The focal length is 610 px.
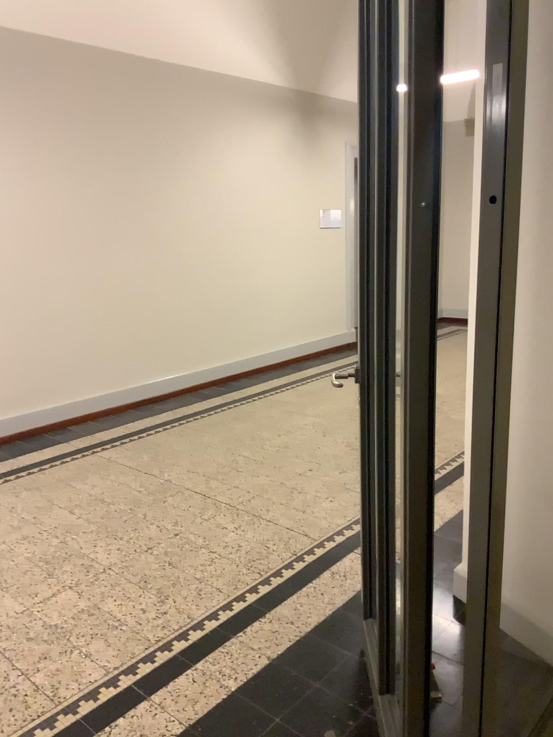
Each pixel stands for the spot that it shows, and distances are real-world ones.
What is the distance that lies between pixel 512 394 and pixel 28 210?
4.31m

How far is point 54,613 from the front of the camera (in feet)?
8.25

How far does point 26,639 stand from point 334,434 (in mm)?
2707

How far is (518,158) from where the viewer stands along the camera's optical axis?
1085 mm

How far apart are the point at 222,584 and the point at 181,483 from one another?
1175mm

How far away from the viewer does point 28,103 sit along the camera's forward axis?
4617 mm

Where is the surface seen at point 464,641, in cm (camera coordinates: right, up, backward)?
(41, -61, -133)

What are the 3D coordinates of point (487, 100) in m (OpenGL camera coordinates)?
(0.38, 0.47, -1.10)

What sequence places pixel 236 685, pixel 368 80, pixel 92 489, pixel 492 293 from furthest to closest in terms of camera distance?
pixel 92 489 → pixel 236 685 → pixel 368 80 → pixel 492 293

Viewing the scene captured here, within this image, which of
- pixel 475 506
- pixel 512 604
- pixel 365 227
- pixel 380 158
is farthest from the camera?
pixel 365 227

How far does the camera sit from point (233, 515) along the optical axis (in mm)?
3359

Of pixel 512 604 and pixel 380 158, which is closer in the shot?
pixel 512 604

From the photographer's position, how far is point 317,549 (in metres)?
2.98

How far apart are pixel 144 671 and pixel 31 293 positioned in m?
3.31

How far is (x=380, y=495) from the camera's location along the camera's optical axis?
6.91ft

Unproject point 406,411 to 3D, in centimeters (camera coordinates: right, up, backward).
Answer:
(27, -11, -127)

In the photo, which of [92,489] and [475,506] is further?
[92,489]

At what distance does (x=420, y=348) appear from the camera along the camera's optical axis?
124 centimetres

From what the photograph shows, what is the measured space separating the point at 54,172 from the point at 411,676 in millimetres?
4523

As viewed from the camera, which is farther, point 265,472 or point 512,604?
point 265,472

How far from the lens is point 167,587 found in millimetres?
2686

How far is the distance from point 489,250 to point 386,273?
2.39 feet

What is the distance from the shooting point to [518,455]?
1.25 metres
